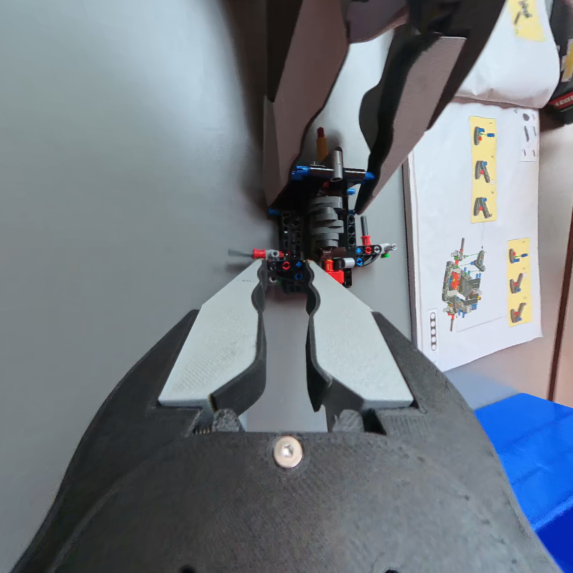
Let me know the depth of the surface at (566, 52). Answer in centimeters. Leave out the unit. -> 24.9
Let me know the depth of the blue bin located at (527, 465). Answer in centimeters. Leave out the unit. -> 19.4
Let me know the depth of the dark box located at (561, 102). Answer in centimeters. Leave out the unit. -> 25.8
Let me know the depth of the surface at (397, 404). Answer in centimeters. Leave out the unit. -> 6.3
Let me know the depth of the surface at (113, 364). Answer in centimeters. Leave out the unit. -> 14.9
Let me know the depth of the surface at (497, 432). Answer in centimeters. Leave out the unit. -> 23.5
